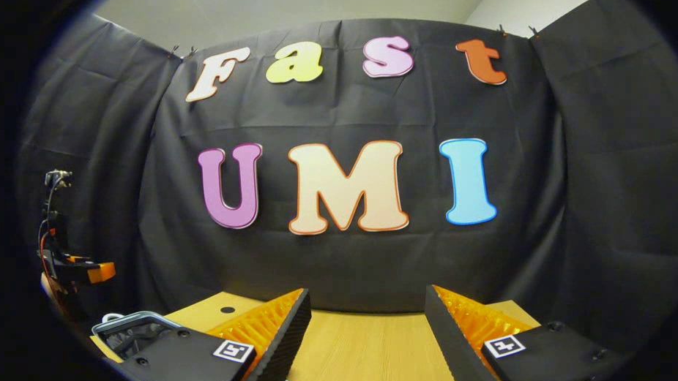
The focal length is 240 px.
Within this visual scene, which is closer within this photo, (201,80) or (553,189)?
(553,189)

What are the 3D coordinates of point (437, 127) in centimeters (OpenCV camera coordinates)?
(30.7, -22.8, 66.2)

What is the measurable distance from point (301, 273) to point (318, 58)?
84.5cm

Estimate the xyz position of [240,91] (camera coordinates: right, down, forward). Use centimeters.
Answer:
(-38.4, -41.5, 75.0)

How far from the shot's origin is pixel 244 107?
0.74m

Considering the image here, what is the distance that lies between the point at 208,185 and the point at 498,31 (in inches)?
56.04

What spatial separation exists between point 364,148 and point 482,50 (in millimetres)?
695

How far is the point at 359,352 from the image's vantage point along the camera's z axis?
46.2 centimetres

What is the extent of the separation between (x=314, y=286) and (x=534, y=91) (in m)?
1.14

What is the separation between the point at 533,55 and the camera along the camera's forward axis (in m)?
0.58

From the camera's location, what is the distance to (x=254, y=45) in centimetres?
77.2

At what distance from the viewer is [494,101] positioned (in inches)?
24.47

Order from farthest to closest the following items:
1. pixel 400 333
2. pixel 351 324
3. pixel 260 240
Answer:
pixel 260 240 > pixel 351 324 > pixel 400 333

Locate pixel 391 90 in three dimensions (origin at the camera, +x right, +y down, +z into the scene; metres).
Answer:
(0.165, -0.377, 0.689)

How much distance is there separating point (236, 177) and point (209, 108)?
35.5cm

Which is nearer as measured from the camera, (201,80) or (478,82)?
(478,82)

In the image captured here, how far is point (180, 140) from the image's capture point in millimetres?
761

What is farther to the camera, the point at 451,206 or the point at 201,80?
the point at 201,80

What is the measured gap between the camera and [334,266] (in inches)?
26.44

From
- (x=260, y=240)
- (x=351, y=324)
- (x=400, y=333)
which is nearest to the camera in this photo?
(x=400, y=333)

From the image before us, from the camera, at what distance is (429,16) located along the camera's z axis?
136.8cm

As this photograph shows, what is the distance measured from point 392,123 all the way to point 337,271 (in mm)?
544

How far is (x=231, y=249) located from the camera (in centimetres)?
71.0
